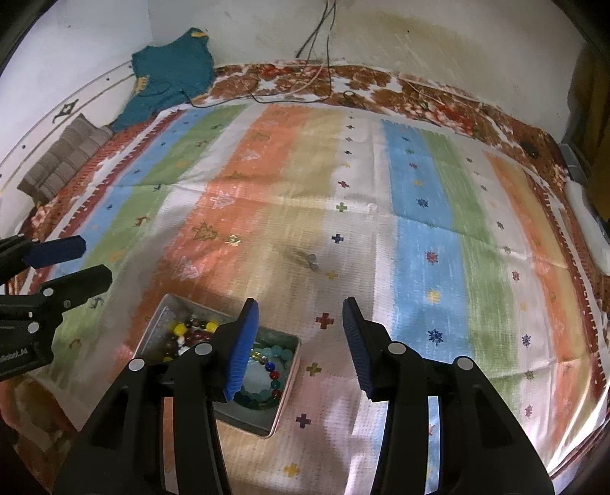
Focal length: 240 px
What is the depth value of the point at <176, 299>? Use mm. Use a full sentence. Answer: From the lens, the point at <176, 299> is about 203 mm away.
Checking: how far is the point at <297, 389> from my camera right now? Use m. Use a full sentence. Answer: The point at <297, 389> has a depth from the camera of 0.204 m.
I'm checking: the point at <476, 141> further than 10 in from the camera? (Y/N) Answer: Y.
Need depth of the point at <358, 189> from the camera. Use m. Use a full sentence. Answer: The point at <358, 189> lies at roughly 0.373 m from the camera.
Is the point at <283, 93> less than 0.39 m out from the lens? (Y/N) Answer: N.
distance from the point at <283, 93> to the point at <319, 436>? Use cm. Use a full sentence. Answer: The distance of the point at <283, 93> from the point at <319, 436> is about 83.3 cm.
